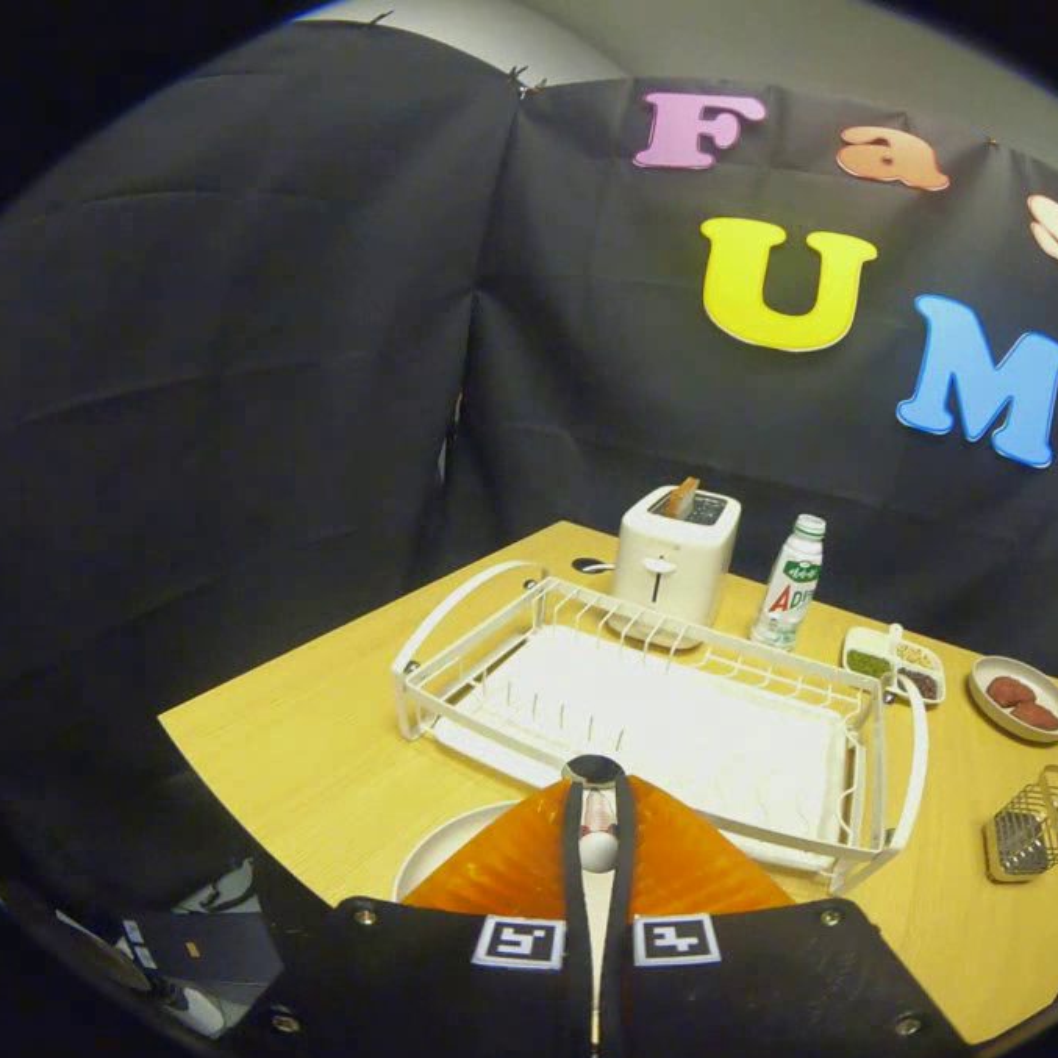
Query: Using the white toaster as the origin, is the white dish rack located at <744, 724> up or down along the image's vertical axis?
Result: Down.
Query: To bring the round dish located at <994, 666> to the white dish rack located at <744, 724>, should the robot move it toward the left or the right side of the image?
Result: Left.
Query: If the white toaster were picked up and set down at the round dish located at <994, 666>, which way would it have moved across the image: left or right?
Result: Right.
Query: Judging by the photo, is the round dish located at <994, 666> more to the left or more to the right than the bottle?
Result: Right.
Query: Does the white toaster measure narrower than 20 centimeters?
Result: Yes.
